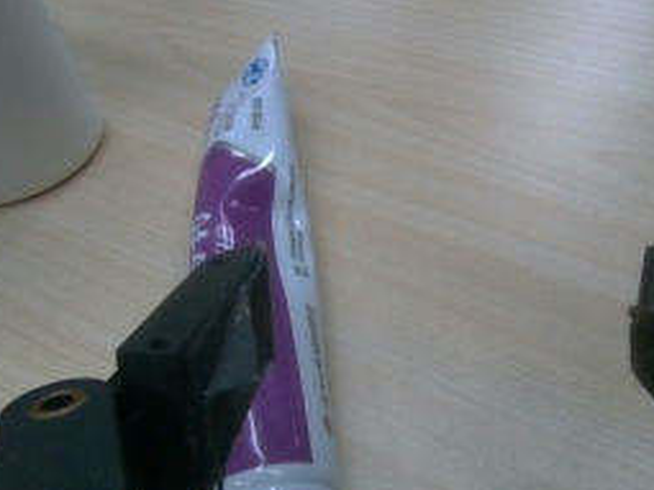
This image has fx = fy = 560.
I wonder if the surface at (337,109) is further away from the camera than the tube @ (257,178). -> yes
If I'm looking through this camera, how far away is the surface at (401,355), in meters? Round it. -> approximately 0.16 m
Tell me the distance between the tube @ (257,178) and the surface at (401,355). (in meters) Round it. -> approximately 0.07 m
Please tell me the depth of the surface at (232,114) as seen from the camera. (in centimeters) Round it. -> approximately 20 cm
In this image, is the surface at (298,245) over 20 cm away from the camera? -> no
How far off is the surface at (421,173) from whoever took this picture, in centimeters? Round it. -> approximately 21 cm
